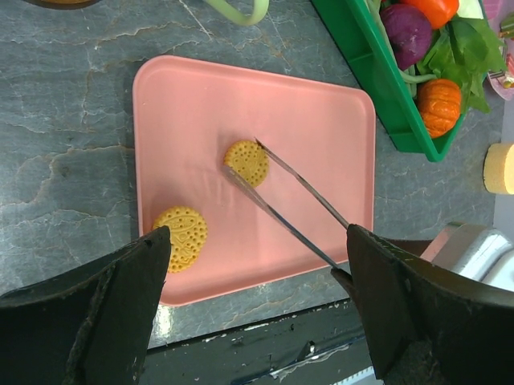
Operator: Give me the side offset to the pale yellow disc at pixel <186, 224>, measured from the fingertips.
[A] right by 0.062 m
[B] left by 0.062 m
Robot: B
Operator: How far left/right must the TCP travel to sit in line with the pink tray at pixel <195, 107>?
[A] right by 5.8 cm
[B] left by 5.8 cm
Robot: B
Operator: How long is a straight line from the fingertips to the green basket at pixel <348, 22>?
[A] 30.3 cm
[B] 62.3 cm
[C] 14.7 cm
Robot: A
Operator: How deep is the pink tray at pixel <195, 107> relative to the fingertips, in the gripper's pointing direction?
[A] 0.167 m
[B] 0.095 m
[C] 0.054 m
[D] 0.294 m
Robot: A
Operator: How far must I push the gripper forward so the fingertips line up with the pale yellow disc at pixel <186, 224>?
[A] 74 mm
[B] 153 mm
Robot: A
